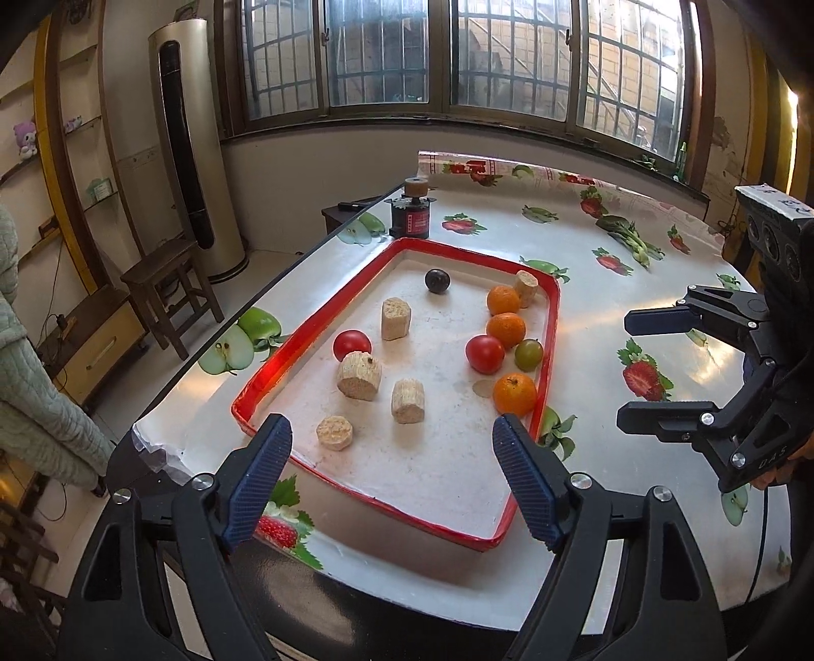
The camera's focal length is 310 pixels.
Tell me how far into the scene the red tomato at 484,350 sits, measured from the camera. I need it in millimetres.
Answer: 249mm
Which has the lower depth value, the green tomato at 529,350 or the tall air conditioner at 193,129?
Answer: The green tomato
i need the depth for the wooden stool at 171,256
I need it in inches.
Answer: 45.8in
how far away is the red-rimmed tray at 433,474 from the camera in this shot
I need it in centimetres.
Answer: 19.7cm
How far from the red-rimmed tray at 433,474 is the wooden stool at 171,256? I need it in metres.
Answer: 1.496m
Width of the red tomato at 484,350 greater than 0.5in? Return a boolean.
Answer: True
